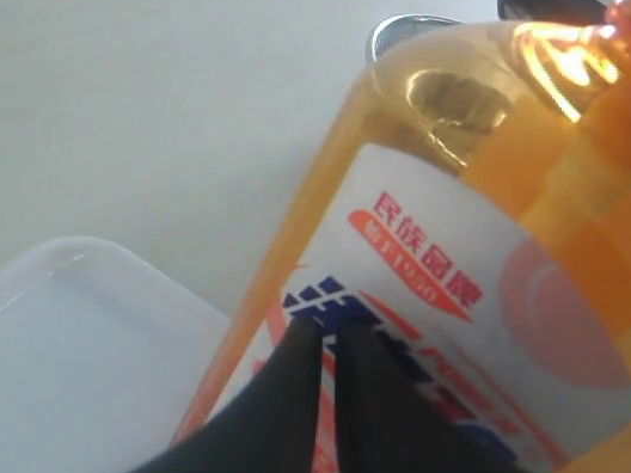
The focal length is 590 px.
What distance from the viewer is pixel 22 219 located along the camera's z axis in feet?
0.97

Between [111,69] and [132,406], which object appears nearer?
[132,406]

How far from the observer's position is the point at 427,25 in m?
0.44

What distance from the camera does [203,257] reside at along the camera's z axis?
0.31m

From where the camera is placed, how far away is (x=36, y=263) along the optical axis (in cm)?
28.1

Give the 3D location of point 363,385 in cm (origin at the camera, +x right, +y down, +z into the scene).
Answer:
(0.8, 2.3, 9.2)

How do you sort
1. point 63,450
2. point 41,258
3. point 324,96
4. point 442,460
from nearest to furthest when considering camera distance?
point 442,460 < point 63,450 < point 41,258 < point 324,96

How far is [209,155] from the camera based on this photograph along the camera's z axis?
14.55 inches

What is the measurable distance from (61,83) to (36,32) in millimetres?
54

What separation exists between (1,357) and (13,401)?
0.067 feet

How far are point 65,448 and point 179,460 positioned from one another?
18.7 centimetres

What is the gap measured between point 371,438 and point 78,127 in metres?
0.32

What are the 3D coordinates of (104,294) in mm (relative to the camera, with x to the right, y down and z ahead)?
(-98, 27, 280)

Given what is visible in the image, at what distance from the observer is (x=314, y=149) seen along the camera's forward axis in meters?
0.41

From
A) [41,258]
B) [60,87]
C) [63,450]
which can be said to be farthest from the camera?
[60,87]

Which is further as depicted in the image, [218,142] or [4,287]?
[218,142]

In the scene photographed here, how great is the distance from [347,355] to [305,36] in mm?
453

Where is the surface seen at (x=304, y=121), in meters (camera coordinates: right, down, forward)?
(-0.008, -0.084, 0.428)

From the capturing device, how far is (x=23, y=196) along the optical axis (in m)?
0.30

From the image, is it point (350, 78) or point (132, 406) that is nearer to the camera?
point (132, 406)

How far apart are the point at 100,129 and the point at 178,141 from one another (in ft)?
0.15

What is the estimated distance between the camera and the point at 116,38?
422 mm

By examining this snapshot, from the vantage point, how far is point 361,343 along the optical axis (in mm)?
108
